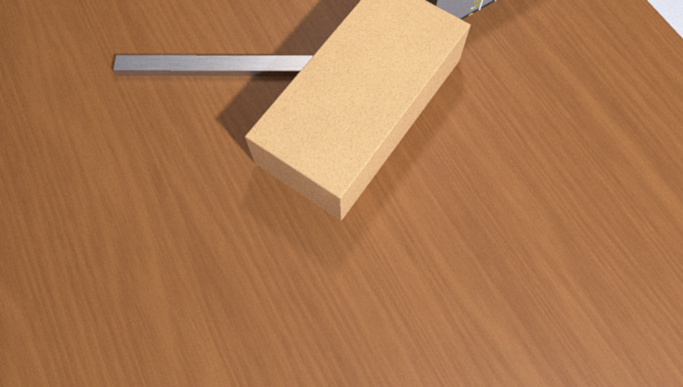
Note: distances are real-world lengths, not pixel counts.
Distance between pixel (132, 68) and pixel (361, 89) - 24 centimetres
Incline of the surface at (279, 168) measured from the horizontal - 90 degrees
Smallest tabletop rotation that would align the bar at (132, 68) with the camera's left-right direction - 1 degree
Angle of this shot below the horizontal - 69 degrees
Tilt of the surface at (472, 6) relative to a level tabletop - 90 degrees
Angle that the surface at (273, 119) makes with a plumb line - 90 degrees
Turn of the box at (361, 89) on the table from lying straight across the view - 55 degrees
